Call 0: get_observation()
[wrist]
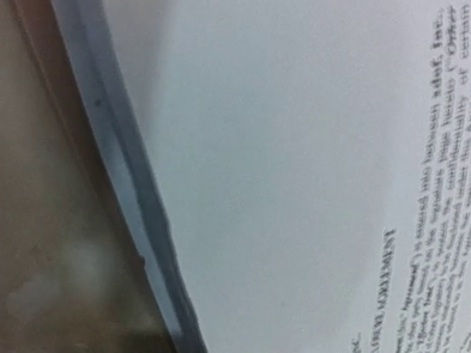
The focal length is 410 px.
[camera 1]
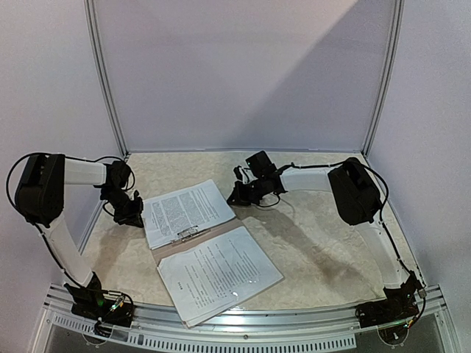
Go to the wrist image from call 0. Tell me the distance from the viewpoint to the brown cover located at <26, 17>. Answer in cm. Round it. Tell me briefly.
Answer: Its depth is about 5 centimeters.
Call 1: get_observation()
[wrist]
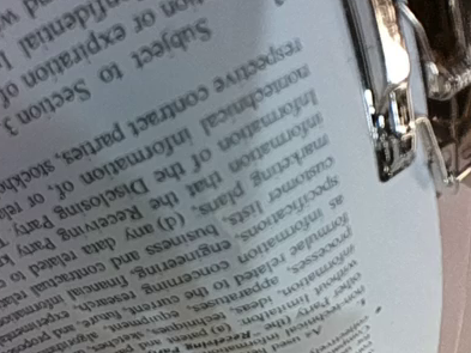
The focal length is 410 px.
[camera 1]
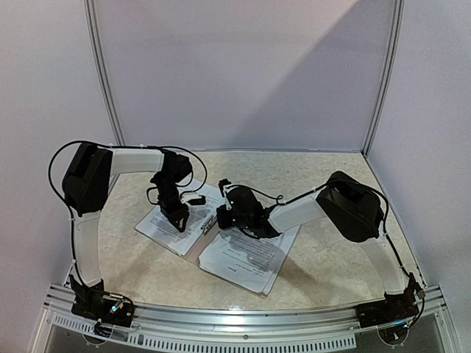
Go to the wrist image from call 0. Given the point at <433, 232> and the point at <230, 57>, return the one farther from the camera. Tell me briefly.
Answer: the point at <433, 232>
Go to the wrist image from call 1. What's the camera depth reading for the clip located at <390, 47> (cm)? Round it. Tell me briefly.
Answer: 7 centimeters or so.
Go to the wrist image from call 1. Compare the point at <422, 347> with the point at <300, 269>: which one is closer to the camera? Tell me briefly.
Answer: The point at <300, 269> is closest.
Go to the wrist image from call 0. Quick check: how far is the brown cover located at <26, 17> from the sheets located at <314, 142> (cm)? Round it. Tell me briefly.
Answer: It's about 5 centimeters.
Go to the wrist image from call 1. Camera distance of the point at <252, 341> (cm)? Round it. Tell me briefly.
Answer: 9 centimeters.
